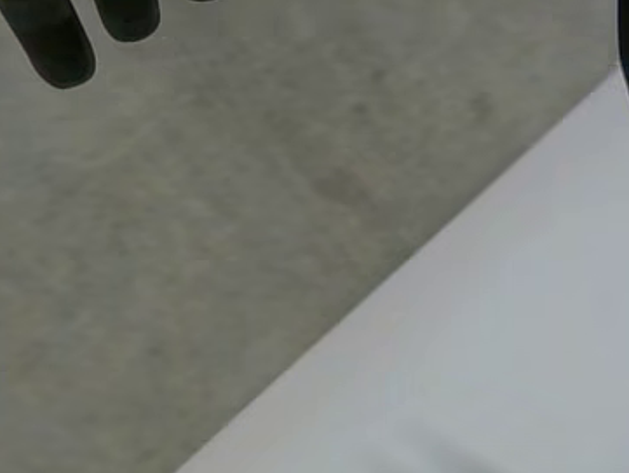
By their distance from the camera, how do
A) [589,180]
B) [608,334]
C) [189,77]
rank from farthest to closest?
1. [189,77]
2. [589,180]
3. [608,334]

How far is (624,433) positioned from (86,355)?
480 mm

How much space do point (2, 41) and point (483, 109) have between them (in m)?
0.48

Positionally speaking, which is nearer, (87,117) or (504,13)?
(87,117)

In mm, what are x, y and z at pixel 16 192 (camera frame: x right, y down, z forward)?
(-264, -39, 610)

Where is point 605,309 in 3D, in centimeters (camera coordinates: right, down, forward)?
(16.6, 4.2, 38.4)

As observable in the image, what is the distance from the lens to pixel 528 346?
407mm

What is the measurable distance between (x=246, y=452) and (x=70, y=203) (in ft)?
0.89

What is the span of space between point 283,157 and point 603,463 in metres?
0.45

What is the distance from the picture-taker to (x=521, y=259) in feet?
1.70

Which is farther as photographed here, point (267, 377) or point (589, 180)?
point (267, 377)

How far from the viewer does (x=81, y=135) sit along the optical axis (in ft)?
2.05

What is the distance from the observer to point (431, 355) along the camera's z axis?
0.48 meters

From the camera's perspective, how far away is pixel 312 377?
61.2 cm

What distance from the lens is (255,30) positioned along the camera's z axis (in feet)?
2.19

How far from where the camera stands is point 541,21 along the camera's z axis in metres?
0.75

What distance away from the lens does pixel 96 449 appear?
0.63m

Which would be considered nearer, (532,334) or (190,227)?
(532,334)

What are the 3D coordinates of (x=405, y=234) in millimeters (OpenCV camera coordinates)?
(95, -2, 713)

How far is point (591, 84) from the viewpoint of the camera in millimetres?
772

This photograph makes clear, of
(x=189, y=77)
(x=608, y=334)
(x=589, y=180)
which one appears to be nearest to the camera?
(x=608, y=334)

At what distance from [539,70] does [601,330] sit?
461mm

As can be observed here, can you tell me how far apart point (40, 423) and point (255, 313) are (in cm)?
21.7
